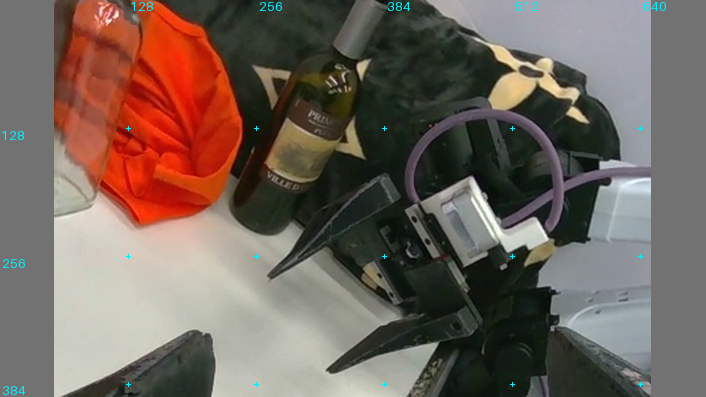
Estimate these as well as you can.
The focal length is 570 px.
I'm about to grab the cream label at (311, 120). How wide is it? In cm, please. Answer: ~5.6 centimeters
